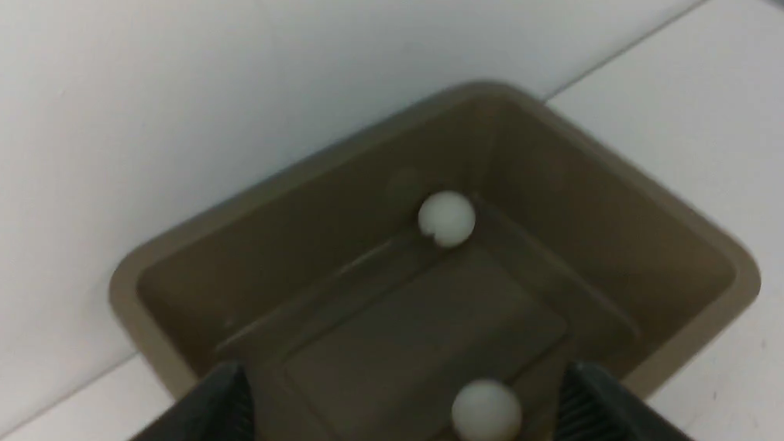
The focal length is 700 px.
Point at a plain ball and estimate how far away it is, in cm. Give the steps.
Location: (486, 411)
Edges: (452, 415), (521, 415)
Apparent span = 521 - 452 = 69 px
Actual span ≈ 4.0 cm
Distance from the camera = focal length × actual span / apparent span = 700 × 4.0 / 69 = 40.6 cm
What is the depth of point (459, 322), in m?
0.462
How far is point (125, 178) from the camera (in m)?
0.345
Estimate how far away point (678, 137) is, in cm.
58.7
